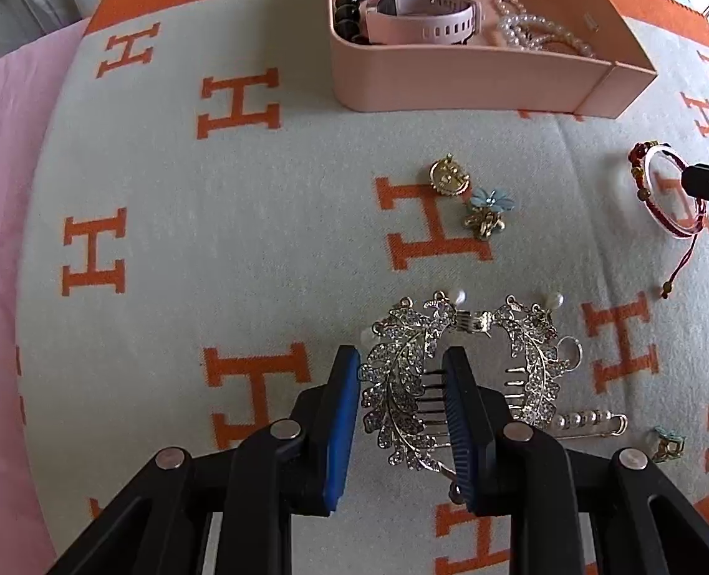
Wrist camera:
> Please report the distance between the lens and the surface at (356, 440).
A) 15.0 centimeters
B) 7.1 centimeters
A
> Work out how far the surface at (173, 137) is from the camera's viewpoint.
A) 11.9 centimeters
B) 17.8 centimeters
B
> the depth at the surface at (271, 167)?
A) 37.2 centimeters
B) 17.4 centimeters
B
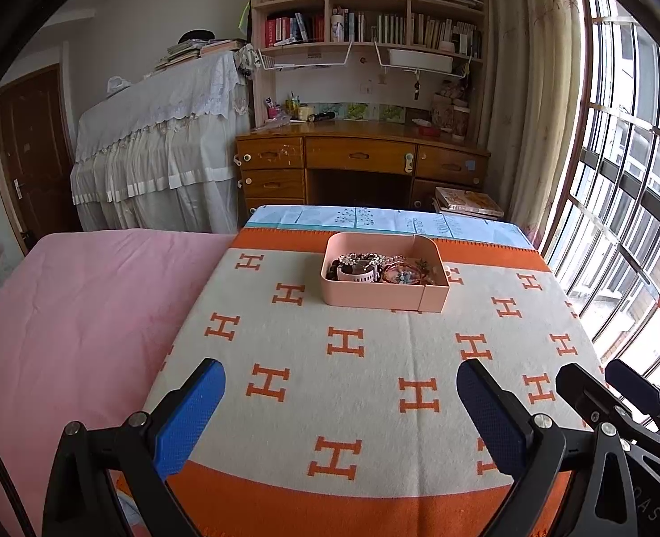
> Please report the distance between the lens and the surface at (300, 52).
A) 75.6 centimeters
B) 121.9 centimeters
B
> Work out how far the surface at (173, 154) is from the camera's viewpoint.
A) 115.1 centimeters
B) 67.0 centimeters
A
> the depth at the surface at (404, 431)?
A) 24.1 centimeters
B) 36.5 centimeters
A
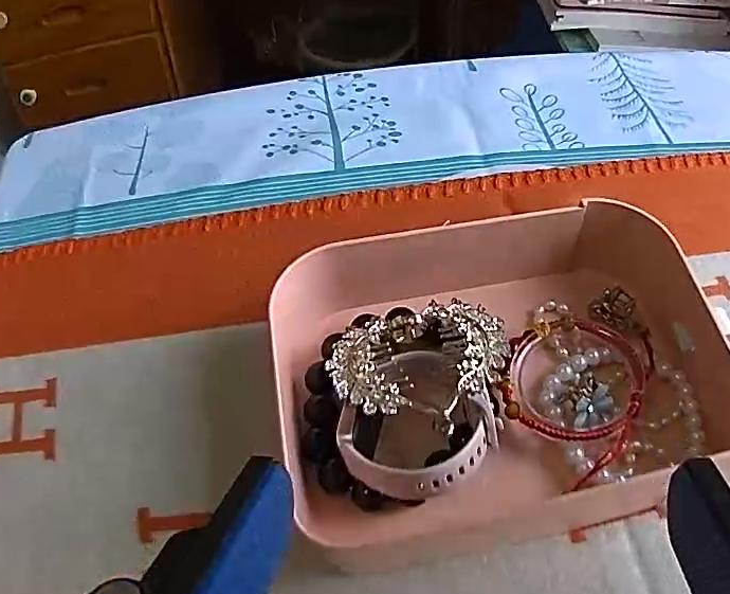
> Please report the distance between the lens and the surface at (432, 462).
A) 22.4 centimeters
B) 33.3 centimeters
A
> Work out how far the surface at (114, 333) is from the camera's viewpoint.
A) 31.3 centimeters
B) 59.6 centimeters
A
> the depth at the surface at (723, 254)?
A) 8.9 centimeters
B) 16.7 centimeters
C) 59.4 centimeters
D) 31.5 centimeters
D
